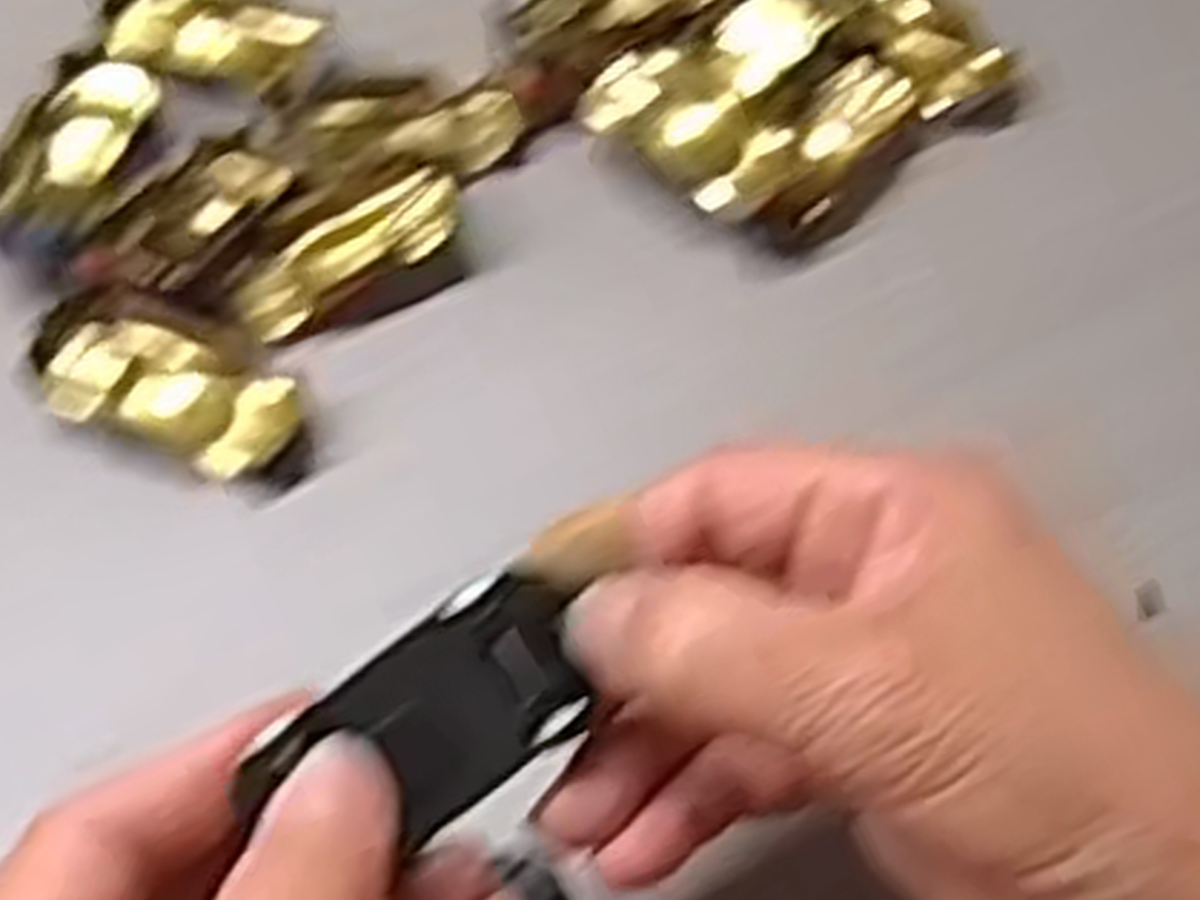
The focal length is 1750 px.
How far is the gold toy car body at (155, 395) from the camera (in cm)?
41.0
